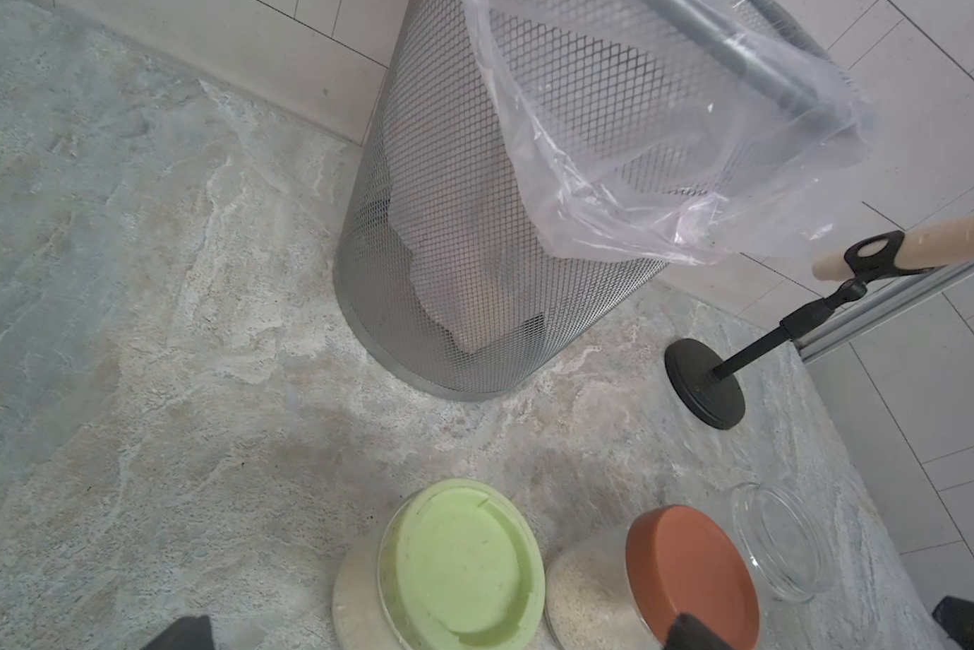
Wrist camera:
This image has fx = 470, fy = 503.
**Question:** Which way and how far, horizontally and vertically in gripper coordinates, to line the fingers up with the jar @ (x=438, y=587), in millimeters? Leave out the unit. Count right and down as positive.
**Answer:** (+1, +89)

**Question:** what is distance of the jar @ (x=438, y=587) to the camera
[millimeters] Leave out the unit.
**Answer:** 210

